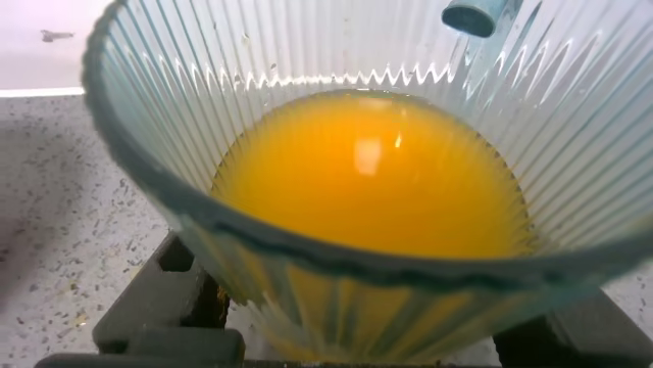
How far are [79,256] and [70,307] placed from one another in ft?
0.080

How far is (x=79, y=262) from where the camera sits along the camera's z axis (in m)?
0.149

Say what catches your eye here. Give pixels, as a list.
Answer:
- cup (204,133)
- liquid (378,175)

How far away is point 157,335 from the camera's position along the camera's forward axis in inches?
2.43

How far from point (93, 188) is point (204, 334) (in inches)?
6.06

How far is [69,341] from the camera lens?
5.04 inches

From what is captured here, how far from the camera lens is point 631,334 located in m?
0.064

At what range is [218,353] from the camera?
60mm

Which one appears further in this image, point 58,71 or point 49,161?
point 58,71

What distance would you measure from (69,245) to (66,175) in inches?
1.94

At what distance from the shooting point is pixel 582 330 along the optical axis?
6.5 centimetres

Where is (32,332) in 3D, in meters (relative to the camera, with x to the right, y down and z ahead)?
(-0.116, 0.058, 0.130)

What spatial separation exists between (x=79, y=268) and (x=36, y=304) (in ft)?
0.063

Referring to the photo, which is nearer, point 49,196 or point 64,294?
point 64,294

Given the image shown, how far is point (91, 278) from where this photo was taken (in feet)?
0.473

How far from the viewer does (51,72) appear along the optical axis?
219 millimetres

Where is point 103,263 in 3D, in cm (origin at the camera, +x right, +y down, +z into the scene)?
(-10.0, 3.4, 14.9)

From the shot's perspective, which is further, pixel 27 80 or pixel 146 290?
pixel 27 80
